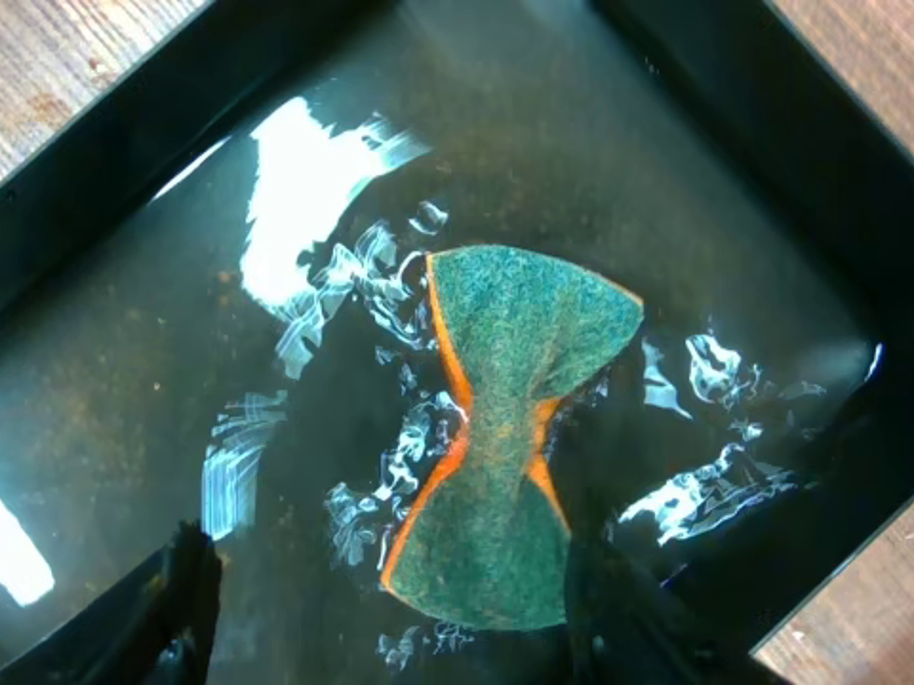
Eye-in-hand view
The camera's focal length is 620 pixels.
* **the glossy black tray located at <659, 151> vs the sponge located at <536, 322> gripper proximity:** The sponge
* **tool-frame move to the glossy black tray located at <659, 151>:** 7.7 cm to the right, then 4.4 cm up, then 11.1 cm forward
